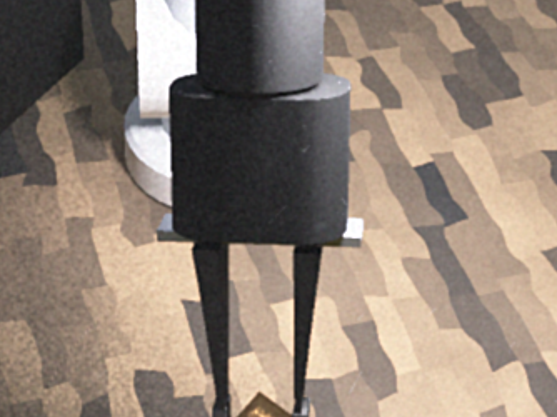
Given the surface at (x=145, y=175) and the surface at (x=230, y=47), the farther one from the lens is the surface at (x=145, y=175).
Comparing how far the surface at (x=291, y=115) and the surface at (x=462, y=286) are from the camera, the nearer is the surface at (x=291, y=115).
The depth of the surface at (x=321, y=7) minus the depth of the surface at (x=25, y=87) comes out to -41.5 cm.
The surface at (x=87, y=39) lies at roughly 104.1 cm from the camera.
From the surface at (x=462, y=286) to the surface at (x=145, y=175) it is 22.7 cm.
